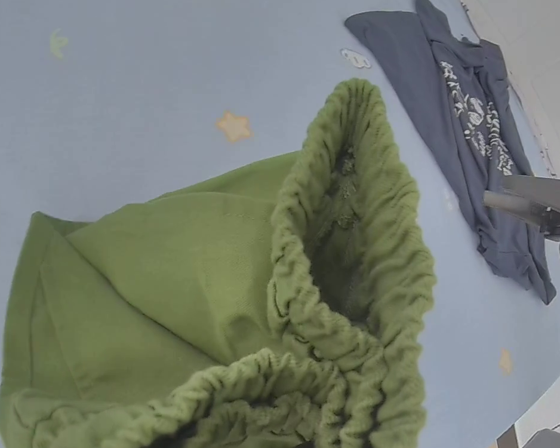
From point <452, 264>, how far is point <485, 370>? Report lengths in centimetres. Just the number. 14.5
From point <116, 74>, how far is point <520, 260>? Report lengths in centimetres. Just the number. 56.3
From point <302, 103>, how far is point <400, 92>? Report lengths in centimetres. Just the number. 17.4
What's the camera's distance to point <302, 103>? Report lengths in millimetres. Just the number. 362
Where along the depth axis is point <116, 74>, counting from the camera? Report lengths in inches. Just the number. 11.9
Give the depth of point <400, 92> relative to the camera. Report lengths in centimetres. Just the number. 43.3
